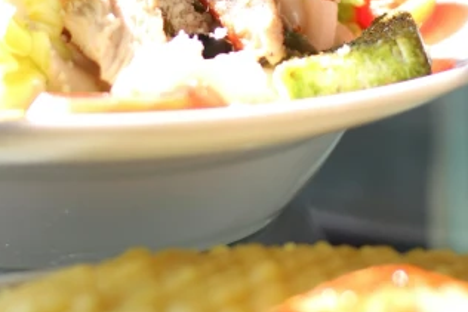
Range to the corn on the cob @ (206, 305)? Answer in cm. 48.8
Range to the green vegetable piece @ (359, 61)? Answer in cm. 57.0
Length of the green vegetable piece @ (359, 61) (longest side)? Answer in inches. 1.7
